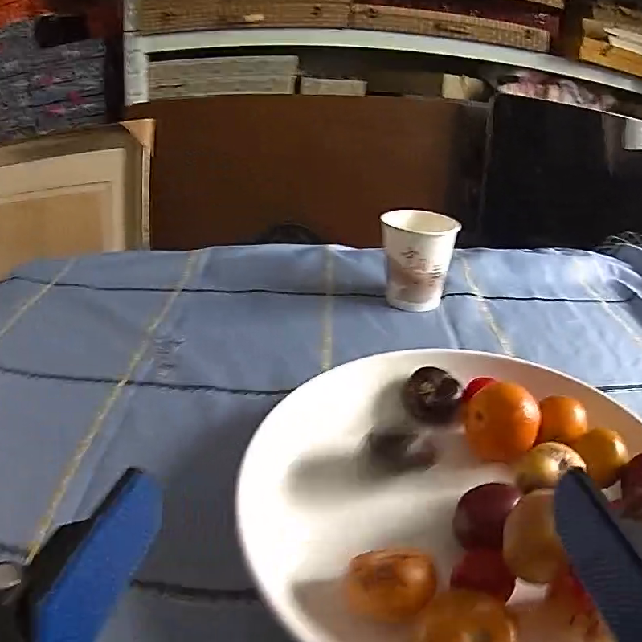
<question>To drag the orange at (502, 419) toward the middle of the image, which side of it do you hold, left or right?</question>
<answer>Left.</answer>
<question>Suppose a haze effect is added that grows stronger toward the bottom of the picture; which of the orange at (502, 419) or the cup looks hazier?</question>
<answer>The orange.</answer>
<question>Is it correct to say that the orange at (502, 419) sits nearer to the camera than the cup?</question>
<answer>Yes.</answer>
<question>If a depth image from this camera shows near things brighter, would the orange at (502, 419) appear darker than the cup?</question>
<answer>No.</answer>
